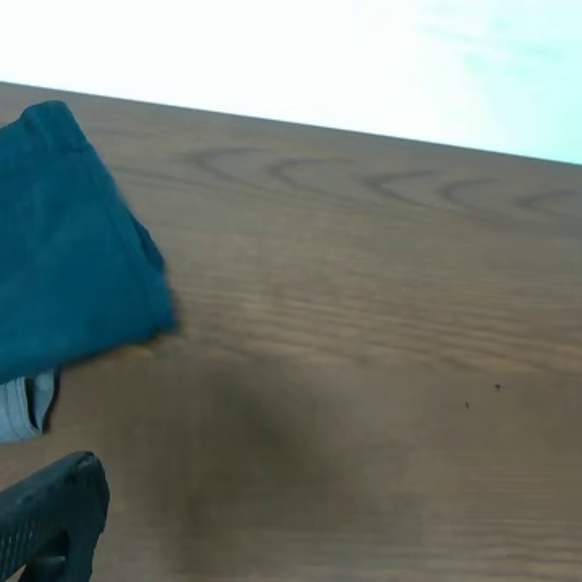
[request] what's the side-to-side gap from the fingers to the navy cloth at [0, 264]
No need to be exact. Don't use digits.
[reply] Left by twenty-four centimetres.
[request] How much more must the gripper move forward for its fingers to be level with the navy cloth at [0, 264]? No need to be exact. Don't use digits.
[reply] Twenty-six centimetres.
